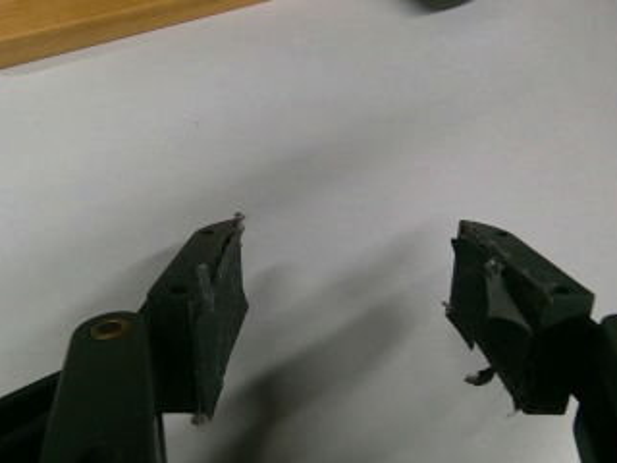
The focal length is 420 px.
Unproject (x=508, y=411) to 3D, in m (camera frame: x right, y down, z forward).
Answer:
(0.056, 0.051, 0.116)

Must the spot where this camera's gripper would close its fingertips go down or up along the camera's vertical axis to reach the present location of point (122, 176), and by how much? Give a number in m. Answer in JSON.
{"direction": "up", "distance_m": 0.024}

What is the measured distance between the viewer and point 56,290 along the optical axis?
0.110m

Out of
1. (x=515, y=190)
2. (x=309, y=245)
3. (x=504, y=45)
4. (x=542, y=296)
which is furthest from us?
(x=504, y=45)

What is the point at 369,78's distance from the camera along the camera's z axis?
6.17 inches

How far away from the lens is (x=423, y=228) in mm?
135

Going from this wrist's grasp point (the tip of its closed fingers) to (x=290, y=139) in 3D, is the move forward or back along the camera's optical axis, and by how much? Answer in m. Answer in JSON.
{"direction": "forward", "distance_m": 0.027}

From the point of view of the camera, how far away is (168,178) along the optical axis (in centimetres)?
12.7

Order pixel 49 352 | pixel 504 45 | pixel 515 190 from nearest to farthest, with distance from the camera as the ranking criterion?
pixel 49 352 < pixel 515 190 < pixel 504 45

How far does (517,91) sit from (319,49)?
82 millimetres

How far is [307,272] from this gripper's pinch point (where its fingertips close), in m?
0.016

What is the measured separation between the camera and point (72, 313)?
0.108 m

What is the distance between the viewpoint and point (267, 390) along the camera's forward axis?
0.356ft

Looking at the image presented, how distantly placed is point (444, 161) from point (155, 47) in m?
0.109

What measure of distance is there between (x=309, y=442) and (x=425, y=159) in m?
0.098

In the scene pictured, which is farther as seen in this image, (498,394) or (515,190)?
(515,190)

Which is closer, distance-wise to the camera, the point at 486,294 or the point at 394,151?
the point at 486,294

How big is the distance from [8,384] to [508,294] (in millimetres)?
114

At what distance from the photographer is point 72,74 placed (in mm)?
136

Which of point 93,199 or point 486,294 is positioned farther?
point 93,199

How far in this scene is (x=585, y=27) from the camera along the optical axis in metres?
0.192

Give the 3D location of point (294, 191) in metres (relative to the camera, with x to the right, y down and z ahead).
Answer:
(-0.004, -0.012, 0.133)

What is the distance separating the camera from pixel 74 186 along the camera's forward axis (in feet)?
0.399

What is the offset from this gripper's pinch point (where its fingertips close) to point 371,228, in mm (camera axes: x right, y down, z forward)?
(9, -8, 19)

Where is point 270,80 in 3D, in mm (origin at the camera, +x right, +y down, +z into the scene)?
(-13, -54, 149)

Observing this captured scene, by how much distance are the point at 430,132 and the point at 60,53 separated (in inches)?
5.07

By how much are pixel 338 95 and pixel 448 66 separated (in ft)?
0.166
